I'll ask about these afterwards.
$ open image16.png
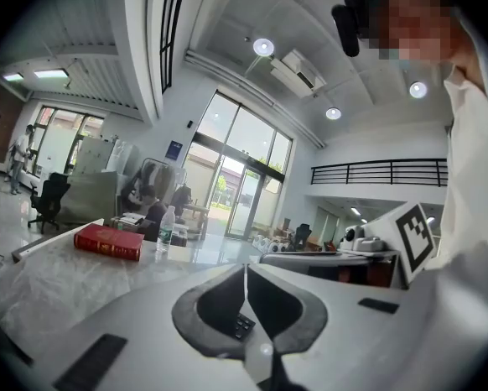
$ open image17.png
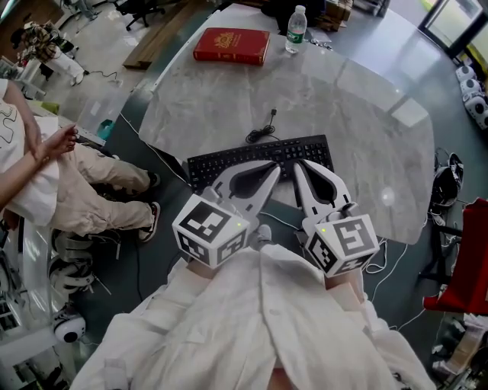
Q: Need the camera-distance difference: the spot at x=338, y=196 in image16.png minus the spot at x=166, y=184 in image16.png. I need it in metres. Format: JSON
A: {"result_m": 1.34}
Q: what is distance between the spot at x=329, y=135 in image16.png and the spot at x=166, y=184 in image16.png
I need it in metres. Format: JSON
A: {"result_m": 6.29}
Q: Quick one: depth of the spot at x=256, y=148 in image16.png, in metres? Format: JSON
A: {"result_m": 4.20}
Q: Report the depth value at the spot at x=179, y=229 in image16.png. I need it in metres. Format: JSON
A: {"result_m": 2.14}
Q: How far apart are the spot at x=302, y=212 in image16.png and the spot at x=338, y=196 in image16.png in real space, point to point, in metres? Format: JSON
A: {"result_m": 1.51}
